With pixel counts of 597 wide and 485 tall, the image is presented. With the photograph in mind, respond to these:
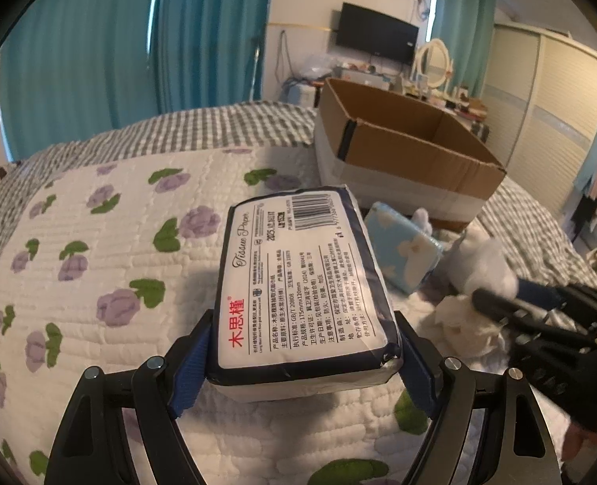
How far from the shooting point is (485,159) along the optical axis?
0.233m

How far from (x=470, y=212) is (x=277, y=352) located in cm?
28.2

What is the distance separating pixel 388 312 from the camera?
0.090 metres

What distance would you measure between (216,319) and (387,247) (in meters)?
0.149

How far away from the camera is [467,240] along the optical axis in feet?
0.587

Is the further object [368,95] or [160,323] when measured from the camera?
[368,95]

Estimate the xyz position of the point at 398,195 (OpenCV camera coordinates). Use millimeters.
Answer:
(96, -46, 220)

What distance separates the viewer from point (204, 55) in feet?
4.543

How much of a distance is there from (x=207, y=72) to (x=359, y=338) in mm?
2130

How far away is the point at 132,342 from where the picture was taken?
0.427 ft

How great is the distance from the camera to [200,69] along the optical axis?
145.6 cm

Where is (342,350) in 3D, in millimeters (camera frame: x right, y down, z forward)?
(15, 38, 79)

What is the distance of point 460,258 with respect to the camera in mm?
177

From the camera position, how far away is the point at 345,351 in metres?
0.079

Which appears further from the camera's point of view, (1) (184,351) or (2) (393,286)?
(2) (393,286)

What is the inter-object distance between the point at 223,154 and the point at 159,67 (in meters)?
1.888

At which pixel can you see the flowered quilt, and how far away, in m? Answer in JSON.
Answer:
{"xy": [108, 260], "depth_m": 0.182}

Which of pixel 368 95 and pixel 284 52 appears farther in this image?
pixel 284 52
